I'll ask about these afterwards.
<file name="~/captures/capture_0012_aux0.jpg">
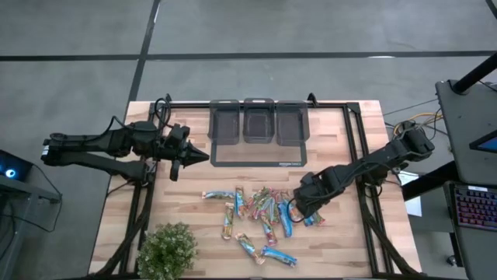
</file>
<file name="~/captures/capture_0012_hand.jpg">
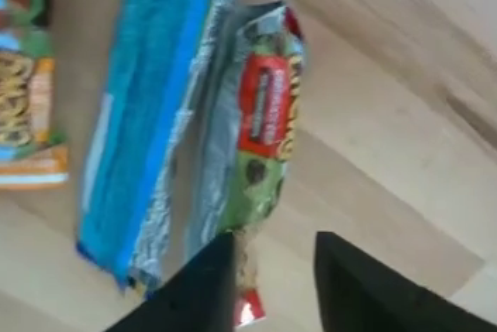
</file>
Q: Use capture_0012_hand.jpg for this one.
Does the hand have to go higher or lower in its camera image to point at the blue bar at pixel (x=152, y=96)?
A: up
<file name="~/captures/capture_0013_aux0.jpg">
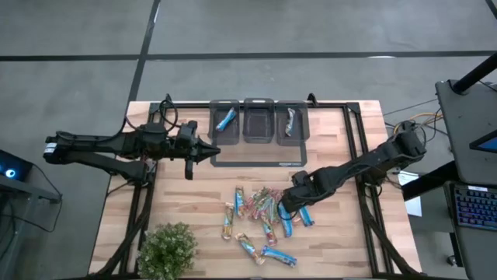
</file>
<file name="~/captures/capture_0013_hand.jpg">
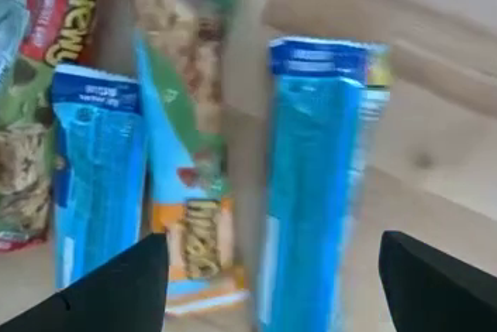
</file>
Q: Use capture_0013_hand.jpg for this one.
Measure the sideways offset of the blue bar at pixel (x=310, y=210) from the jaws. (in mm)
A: 13 to the right
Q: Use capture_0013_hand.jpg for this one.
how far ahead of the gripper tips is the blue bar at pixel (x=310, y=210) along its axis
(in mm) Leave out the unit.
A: 42
